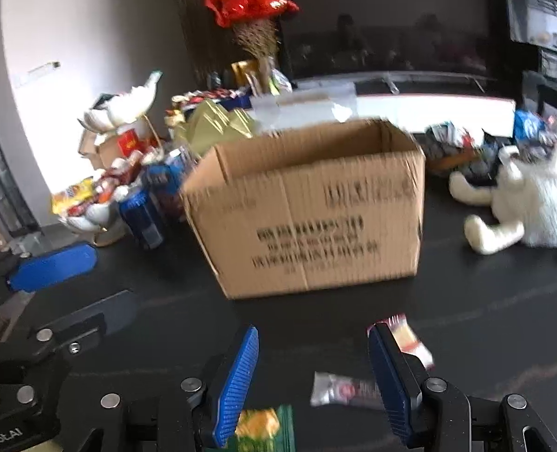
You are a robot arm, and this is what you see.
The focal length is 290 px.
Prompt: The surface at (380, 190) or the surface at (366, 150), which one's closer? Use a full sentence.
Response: Of the two, the surface at (366, 150) and the surface at (380, 190), the one nearest the camera is the surface at (380, 190).

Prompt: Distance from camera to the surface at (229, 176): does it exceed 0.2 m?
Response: Yes.

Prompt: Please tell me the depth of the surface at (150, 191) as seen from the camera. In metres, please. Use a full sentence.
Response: The depth at the surface at (150, 191) is 0.492 m.

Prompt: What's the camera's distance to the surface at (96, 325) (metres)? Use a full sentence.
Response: The depth of the surface at (96, 325) is 0.094 m.

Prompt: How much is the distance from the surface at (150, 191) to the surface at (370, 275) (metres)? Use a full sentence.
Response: From the surface at (150, 191) to the surface at (370, 275) it is 0.408 m.

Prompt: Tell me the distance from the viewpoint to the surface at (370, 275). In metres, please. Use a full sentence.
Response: The surface at (370, 275) is at a depth of 0.307 m.

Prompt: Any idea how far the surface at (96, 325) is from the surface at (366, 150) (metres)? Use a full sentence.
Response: Measured in 3D, the distance from the surface at (96, 325) to the surface at (366, 150) is 0.365 m.

